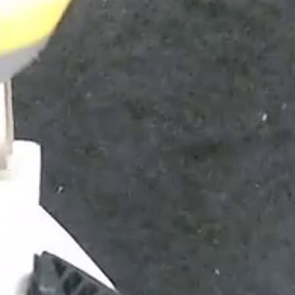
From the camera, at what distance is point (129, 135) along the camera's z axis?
0.546 feet

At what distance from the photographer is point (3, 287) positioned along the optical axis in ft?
0.38

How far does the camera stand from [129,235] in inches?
6.38

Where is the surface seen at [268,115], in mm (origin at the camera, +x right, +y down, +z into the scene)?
(29, -8, 174)

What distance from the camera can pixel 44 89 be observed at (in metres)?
0.16

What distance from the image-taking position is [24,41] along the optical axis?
79mm

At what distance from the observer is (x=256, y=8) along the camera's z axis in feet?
0.59

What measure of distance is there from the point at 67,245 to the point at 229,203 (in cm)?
4.1

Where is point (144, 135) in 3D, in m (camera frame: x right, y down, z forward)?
(-0.001, -0.003, 0.167)

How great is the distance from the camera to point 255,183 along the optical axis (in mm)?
170

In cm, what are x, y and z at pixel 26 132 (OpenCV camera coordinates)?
(-2.9, -0.4, 16.1)

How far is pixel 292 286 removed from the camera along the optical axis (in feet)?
0.55

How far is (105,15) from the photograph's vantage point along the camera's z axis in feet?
0.56

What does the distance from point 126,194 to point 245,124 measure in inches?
1.35
